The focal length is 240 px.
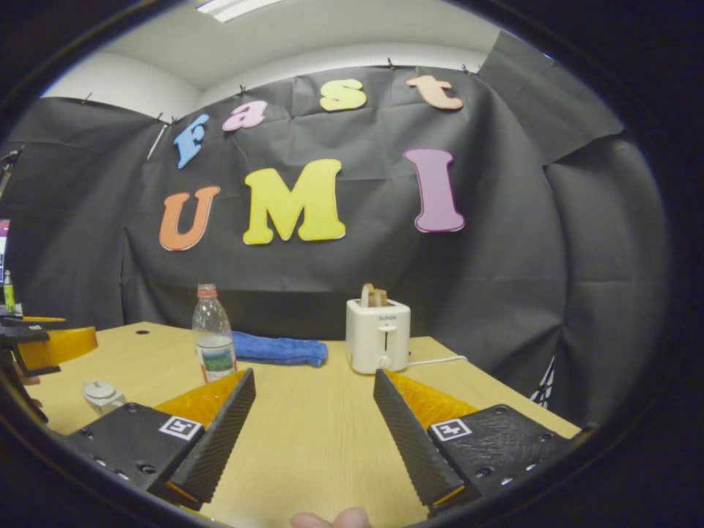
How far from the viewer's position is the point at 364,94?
28.00 inches

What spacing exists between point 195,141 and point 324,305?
1.048 metres

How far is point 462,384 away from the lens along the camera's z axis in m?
0.334

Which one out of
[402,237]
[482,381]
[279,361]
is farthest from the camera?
[402,237]

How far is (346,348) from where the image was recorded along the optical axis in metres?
0.542

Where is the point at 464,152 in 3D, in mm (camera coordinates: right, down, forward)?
(359, -381, 589)

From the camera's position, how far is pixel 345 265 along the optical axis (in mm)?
618

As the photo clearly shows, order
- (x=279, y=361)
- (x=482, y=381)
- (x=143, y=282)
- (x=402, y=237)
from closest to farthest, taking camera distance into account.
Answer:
1. (x=482, y=381)
2. (x=279, y=361)
3. (x=402, y=237)
4. (x=143, y=282)

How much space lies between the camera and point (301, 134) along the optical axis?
2.319ft

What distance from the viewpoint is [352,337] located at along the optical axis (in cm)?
45.3

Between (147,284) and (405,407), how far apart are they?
1.051 m

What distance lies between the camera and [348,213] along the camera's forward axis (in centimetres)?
63.0

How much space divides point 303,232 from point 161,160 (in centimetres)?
98.2

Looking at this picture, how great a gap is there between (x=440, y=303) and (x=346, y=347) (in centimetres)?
27.7

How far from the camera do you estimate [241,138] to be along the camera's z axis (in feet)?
2.439

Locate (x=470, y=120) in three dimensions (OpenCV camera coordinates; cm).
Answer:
(43.9, -56.0, 59.7)

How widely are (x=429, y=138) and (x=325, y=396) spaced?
0.811 m

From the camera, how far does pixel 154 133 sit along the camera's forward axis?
828mm

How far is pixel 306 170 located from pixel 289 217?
0.599ft

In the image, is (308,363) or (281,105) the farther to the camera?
(281,105)

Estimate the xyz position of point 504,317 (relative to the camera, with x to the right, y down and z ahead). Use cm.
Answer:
(41.3, 15.4, 51.5)

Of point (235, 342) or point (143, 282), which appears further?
point (143, 282)

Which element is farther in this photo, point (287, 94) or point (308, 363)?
point (287, 94)
